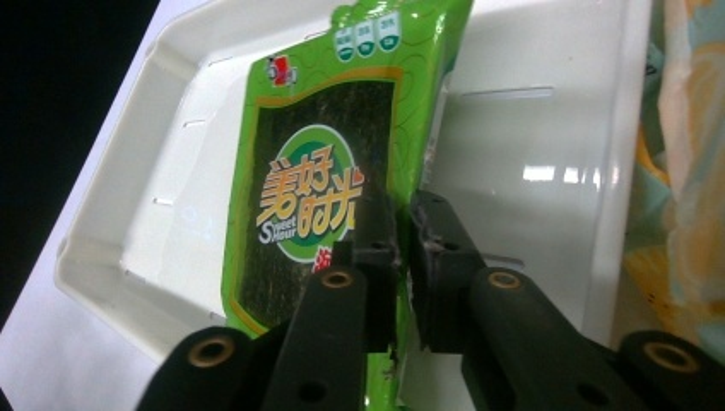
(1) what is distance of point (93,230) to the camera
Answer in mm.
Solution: 265 millimeters.
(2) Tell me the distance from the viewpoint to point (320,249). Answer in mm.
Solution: 126 millimeters.
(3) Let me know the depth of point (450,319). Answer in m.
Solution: 0.074 meters.
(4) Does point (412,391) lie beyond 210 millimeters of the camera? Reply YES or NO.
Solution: NO.
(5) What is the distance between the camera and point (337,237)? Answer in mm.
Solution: 120 millimeters.
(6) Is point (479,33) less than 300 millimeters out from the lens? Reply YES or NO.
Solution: YES.
